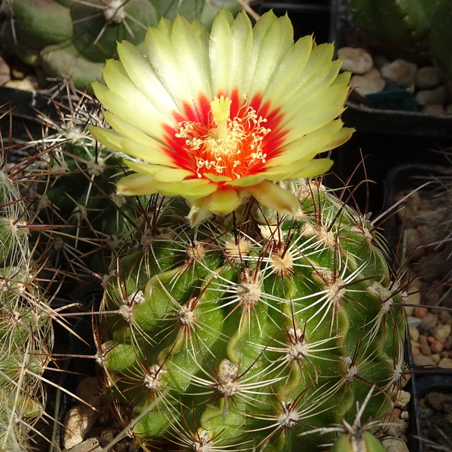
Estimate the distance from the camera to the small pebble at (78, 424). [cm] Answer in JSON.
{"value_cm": 19.6}
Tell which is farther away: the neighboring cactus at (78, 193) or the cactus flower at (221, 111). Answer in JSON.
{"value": "neighboring cactus"}
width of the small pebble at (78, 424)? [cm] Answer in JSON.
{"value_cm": 0.6}
